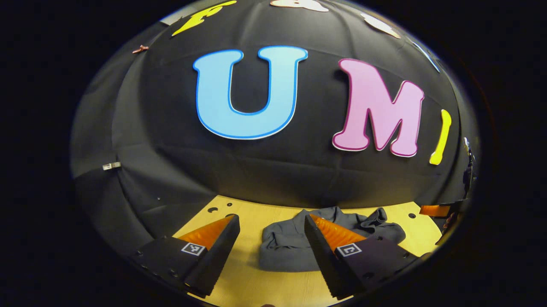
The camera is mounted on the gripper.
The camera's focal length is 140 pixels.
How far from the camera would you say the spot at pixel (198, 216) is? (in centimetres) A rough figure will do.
45 cm.
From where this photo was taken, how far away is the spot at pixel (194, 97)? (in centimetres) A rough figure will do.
34 cm.
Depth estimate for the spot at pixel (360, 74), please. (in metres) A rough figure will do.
0.25 m.
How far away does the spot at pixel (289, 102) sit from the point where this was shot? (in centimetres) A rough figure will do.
32 cm.
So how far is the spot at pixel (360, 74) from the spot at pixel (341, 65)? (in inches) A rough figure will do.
2 in.
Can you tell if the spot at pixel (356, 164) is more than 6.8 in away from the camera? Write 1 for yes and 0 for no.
1
